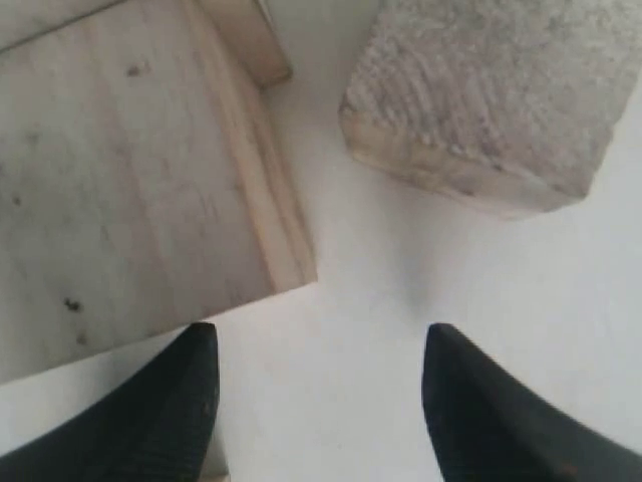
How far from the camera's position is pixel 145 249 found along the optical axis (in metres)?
0.087

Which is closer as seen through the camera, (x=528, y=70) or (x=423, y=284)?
(x=528, y=70)

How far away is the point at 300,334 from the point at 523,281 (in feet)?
0.208

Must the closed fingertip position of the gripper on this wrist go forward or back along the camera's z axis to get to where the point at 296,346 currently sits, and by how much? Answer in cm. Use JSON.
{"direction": "forward", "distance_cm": 2.2}

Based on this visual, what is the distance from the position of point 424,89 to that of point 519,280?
0.223 feet

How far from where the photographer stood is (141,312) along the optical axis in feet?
0.283

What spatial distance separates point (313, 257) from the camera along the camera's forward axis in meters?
0.143

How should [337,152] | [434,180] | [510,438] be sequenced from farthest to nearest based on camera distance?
1. [337,152]
2. [434,180]
3. [510,438]

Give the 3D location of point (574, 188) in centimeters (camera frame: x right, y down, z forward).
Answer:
(4.5, -0.6, 8.8)

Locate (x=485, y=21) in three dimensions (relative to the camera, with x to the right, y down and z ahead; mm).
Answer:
(30, -37, 92)

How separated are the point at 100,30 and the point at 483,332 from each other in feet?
0.378

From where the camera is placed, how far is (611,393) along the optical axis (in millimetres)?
130

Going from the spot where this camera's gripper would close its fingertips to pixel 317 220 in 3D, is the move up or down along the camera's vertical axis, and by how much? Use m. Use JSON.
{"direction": "up", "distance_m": 0.032}

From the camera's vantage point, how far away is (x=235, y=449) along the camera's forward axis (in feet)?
0.468

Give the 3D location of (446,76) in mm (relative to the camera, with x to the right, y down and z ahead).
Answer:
(24, -27, 92)

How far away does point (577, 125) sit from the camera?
0.088 meters

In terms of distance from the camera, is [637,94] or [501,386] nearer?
[501,386]

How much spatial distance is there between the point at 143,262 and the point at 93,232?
1.1cm

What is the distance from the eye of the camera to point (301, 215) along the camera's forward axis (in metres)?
0.145

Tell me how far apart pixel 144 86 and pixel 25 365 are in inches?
2.11

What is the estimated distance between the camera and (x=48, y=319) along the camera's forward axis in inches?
3.47

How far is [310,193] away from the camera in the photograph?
14.5 centimetres

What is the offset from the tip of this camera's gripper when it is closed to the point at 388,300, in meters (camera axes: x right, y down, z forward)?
(0.020, -0.010, 0.019)

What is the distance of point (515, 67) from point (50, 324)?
95 mm

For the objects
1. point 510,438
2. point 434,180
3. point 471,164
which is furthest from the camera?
point 434,180

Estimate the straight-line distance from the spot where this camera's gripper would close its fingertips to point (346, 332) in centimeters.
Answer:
2.2
